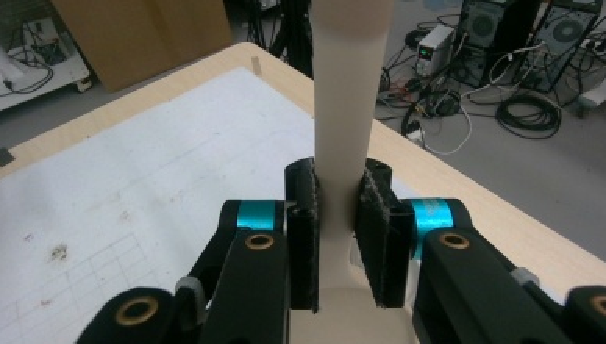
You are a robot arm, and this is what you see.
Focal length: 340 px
**Pixel (525, 157) closer than 3 metres to the lens? Return a boolean.**
True

**Estimate the camera's range to pixel (381, 265).**
Close to 0.08 metres.

**I'm trying to figure out if pixel (399, 136) or pixel (584, 94) is closer to the camera. Which?**
Pixel (399, 136) sits closer.

